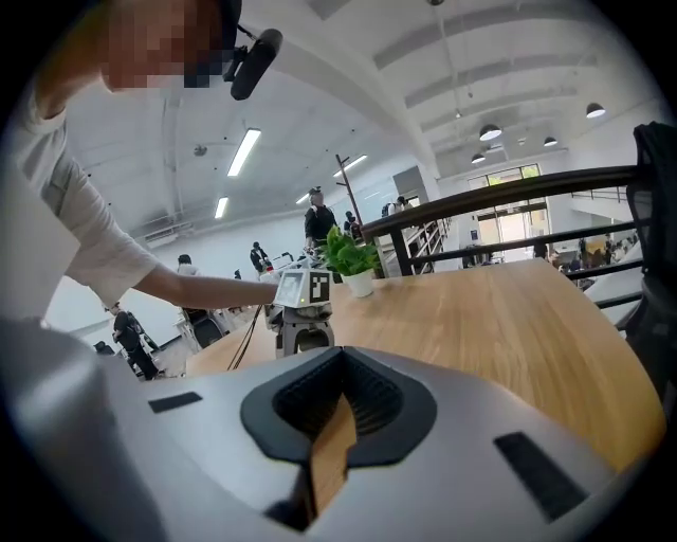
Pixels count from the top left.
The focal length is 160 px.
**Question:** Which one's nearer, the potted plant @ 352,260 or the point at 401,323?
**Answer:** point at 401,323

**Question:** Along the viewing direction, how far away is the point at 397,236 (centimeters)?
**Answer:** 77.8

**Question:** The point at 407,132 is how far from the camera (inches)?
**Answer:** 77.3

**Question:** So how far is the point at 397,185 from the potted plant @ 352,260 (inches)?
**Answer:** 220.3

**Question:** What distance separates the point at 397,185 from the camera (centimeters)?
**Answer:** 501.8

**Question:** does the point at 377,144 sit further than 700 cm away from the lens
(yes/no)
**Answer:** No

